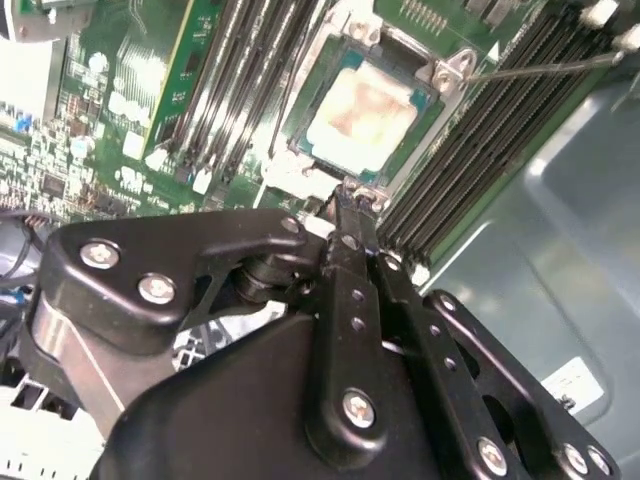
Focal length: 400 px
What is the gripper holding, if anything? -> The gripper doesn't appear to be holding anything.
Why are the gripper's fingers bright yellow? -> The gripper's fingers are black, not yellow.
When you look at this picture and think about how far things are from the camera, which would you say is nearer, pixel (264, 155) or pixel (151, 285)? Answer in a sentence. -> Between pixel (151, 285) and pixel (264, 155), the nearer to the camera turns out to be pixel (151, 285).
Looking at this photo, what's the depth of pixel (394, 204)? Answer in a sentence. -> The camera sees pixel (394, 204) at a depth of 226 millimetres.
If I'm looking through this camera, how far away is the cpu at (362, 118)? Answer in a sentence. -> The cpu at (362, 118) is at a depth of 189 millimetres.
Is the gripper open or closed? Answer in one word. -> Closed
What's the camera depth reading for pixel (636, 71)? Answer in a sentence. -> The estimated depth of pixel (636, 71) from the camera is 174 millimetres.
